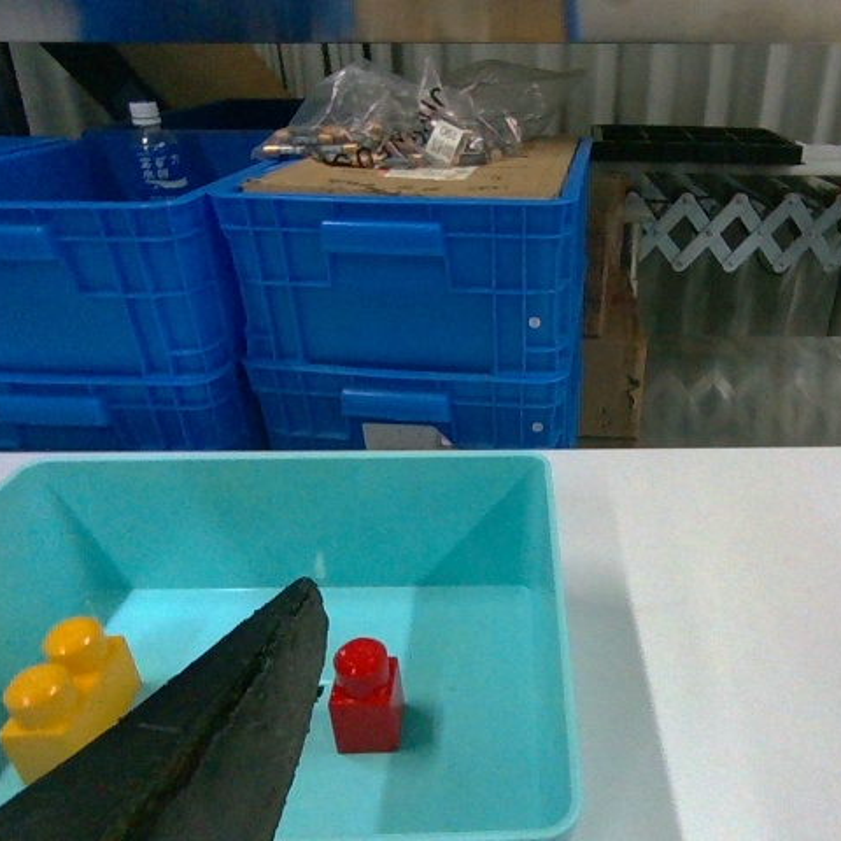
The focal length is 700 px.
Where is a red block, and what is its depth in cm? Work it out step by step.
Position in the image: (367, 696)
Edge pixels: (332, 695), (402, 695)
Size in pixels = 402 - 332 = 70 px
Real size ~ 3.4 cm
Depth = focal length * real size / size in pixels = 700 * 3.4 / 70 = 34.0 cm
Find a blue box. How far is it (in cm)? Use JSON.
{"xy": [430, 552], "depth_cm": 45.2}
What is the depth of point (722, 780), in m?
0.35
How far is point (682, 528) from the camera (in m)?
0.53
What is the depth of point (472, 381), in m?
0.65
